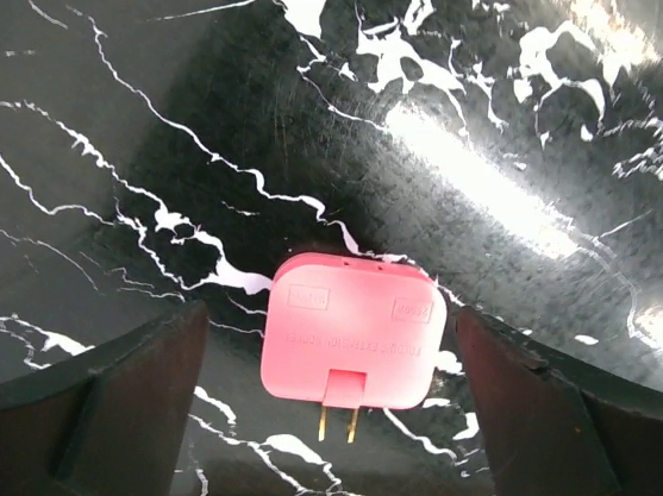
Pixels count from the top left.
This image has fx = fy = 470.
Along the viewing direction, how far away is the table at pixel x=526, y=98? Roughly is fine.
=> 167 mm
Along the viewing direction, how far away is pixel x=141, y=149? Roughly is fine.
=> 163 mm
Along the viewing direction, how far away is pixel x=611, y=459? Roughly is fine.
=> 66 mm
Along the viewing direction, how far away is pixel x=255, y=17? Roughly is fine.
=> 155 mm
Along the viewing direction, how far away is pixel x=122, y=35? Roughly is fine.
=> 154 mm
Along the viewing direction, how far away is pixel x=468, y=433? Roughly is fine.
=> 201 mm
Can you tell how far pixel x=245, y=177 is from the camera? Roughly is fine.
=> 168 mm
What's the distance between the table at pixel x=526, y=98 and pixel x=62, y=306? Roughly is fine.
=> 189 mm
